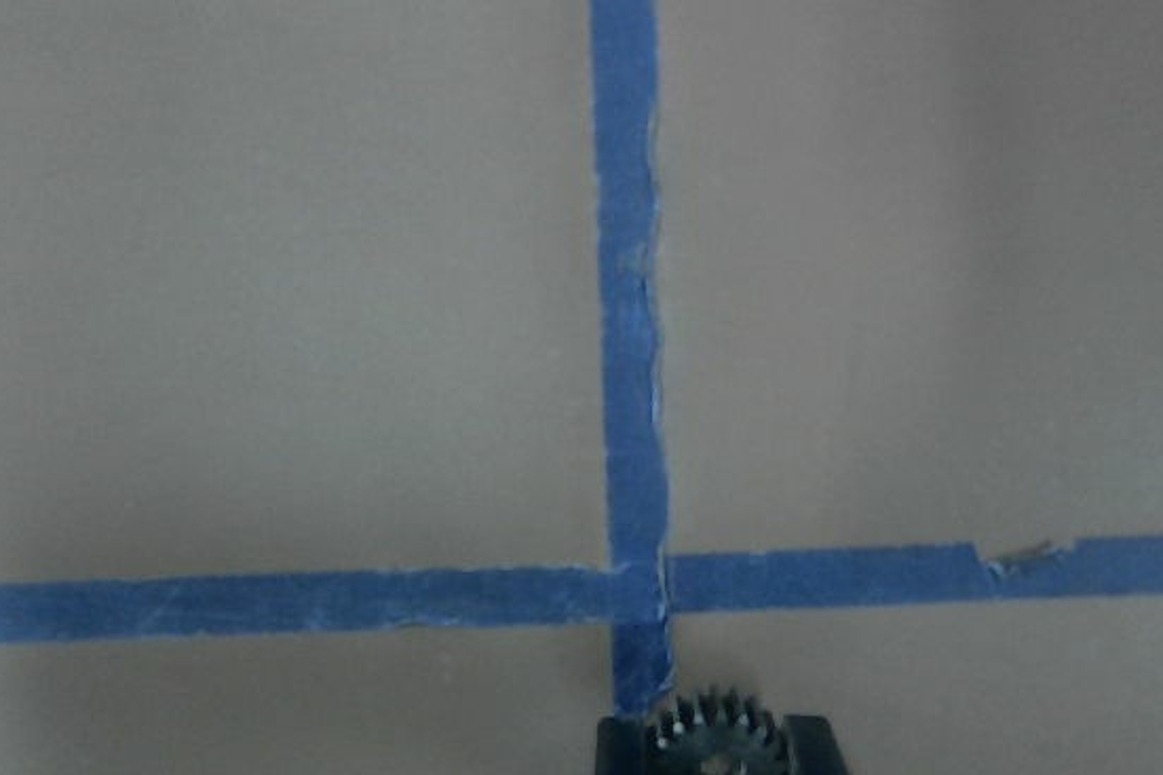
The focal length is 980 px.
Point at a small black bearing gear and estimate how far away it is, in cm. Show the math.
Pixel: (718, 748)
Edge pixels: (649, 769), (786, 769)
Span in pixels = 786 - 649 = 137 px
Real span: about 2.0 cm
Distance from the camera = focal length * real span / span in pixels = 980 * 2.0 / 137 = 14.3 cm
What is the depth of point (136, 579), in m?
0.158
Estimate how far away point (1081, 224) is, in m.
0.154
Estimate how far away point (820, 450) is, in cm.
15.8
